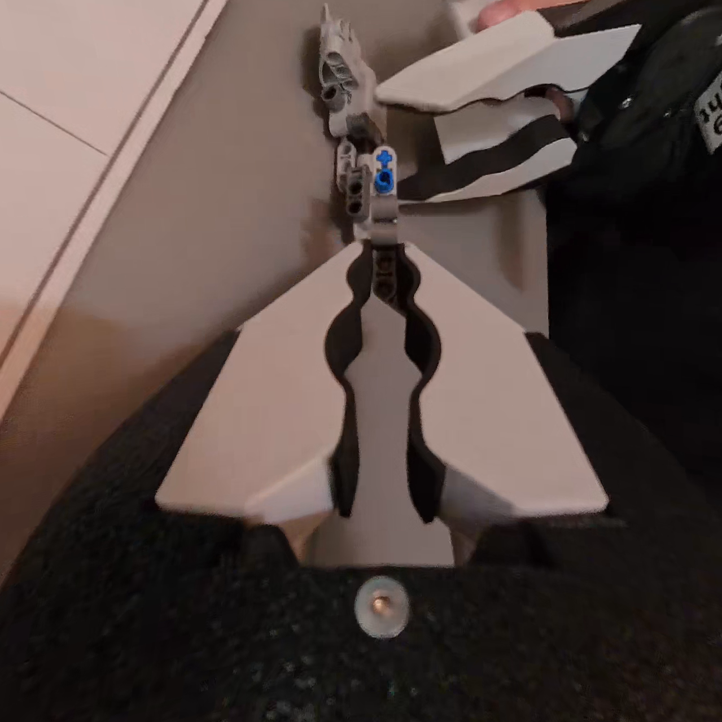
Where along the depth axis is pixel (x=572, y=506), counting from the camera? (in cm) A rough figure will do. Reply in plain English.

The range from the camera to pixel (x=572, y=506) is 7cm.

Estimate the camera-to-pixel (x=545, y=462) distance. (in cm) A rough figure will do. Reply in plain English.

Pixel (x=545, y=462) lies at roughly 7cm from the camera.

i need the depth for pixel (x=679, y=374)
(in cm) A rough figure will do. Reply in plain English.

From where the picture was taken, pixel (x=679, y=374) is about 30cm away.

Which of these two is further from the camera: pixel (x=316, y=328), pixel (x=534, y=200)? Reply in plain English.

Looking at pixel (x=316, y=328) and pixel (x=534, y=200), the one further back is pixel (x=534, y=200).

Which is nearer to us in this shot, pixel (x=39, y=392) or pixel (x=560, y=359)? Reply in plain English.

From the camera's viewpoint, the closer of pixel (x=39, y=392) and pixel (x=560, y=359) is pixel (x=560, y=359).

